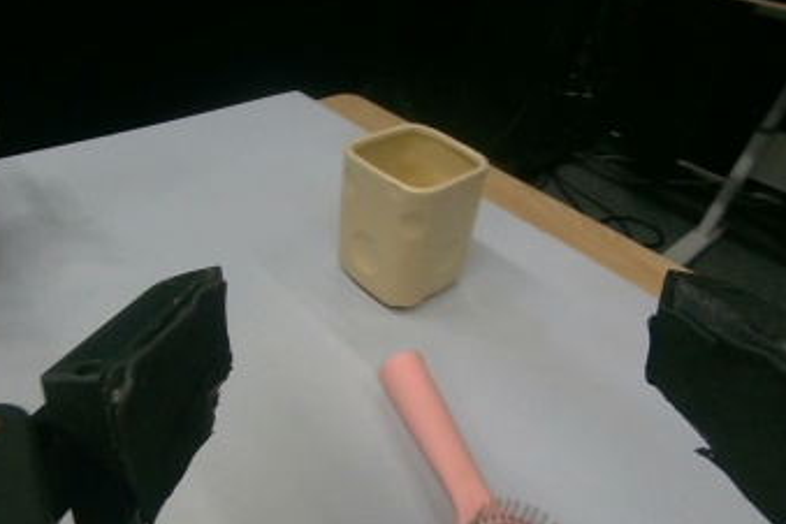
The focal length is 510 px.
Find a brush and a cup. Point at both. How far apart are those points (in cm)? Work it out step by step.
Brush: pixel (441, 450), depth ≈ 27.3 cm
Cup: pixel (409, 212), depth ≈ 31.8 cm
Difference in the image plane ≈ 13.5 cm
Depth difference = 31.8 - 27.3 = 4.5 cm
Total distance = √(difference in the image plane² + depth difference²) = √(13.5² + 4.5²) = 14.2 cm
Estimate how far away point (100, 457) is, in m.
0.061
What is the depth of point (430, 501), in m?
0.273
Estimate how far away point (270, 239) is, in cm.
43.3
